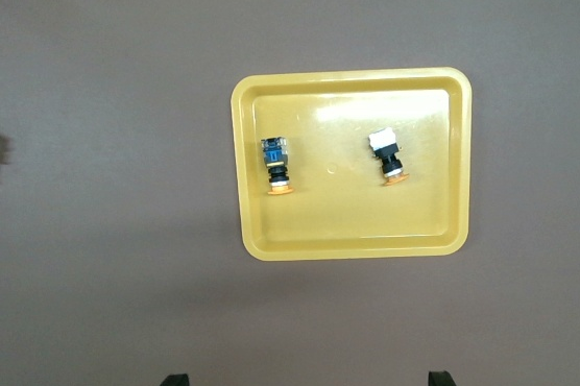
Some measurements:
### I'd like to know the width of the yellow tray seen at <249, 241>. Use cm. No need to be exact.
approx. 33 cm

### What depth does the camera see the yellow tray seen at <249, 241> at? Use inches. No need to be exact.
approx. 24 in

